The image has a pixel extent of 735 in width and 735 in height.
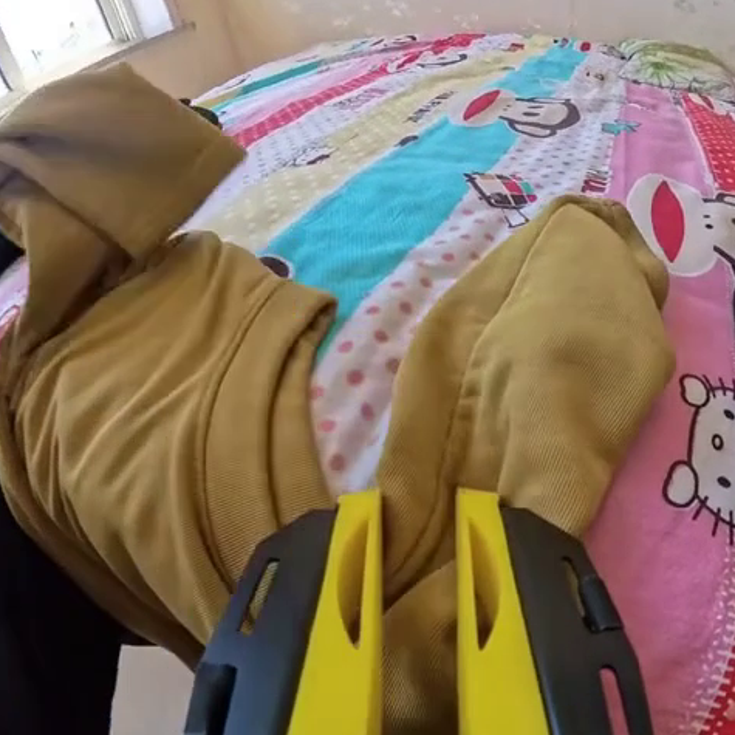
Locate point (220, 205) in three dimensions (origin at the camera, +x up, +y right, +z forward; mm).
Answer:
(183, -159, 468)

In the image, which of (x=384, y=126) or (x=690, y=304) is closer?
(x=690, y=304)

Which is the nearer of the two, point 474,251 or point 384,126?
point 474,251

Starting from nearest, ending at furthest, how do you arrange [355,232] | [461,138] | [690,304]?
[690,304] < [355,232] < [461,138]

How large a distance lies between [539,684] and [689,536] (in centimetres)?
13.1

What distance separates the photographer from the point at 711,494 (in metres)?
0.147

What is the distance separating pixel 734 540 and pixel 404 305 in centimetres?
21.1

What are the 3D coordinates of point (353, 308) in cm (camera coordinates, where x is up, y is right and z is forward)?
(3.5, -0.9, 26.6)

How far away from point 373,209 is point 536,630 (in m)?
0.362

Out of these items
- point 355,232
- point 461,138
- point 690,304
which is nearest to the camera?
point 690,304

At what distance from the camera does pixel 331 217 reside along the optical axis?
1.230ft

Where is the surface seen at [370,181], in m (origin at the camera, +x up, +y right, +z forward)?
(0.184, 0.000, 0.428)

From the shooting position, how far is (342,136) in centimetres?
56.5

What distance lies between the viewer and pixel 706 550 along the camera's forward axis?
0.130 metres

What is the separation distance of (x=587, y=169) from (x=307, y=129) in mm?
394

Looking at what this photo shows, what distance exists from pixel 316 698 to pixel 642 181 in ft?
1.688

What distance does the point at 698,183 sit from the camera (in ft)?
1.265

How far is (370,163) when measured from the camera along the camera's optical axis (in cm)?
47.1

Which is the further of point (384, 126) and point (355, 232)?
point (384, 126)

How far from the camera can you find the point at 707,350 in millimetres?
207

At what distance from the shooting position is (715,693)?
3.67 inches

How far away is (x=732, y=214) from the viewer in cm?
32.8

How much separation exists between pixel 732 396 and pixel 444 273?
0.189m
